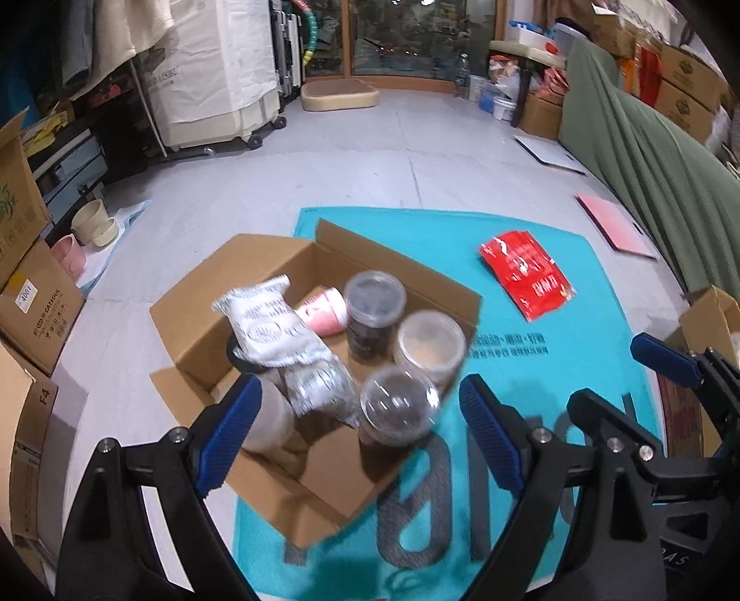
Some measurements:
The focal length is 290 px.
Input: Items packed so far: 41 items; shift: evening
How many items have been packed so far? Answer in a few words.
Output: 41 items
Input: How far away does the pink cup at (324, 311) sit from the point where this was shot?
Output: 0.324 metres
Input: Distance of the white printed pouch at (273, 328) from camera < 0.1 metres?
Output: No
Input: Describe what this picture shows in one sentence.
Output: A gripper with blue pads is held over an open cardboard box of clear containers and silvery pouches, which sits on a teal mat in a cluttered room with a red packet nearby.
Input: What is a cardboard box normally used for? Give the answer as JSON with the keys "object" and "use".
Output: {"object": "cardboard box", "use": "storing or carrying things"}
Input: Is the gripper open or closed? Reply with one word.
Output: Open
